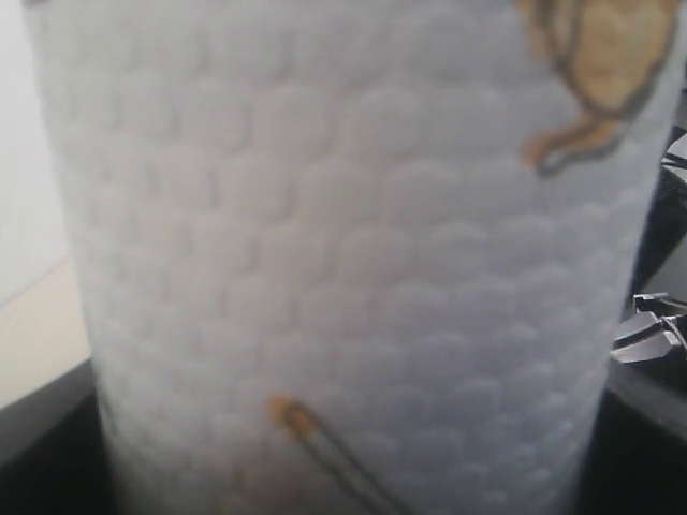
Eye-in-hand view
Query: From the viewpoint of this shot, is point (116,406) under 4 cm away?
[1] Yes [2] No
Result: 2
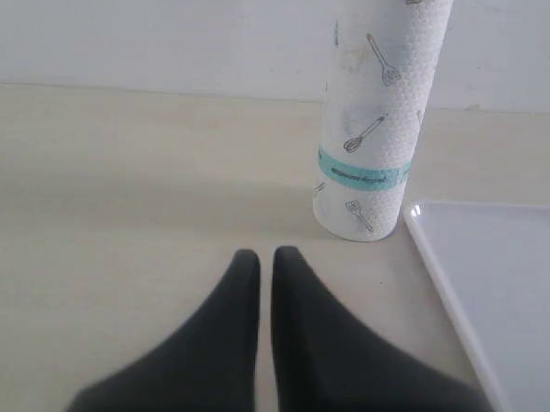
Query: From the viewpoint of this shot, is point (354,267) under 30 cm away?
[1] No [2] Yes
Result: 1
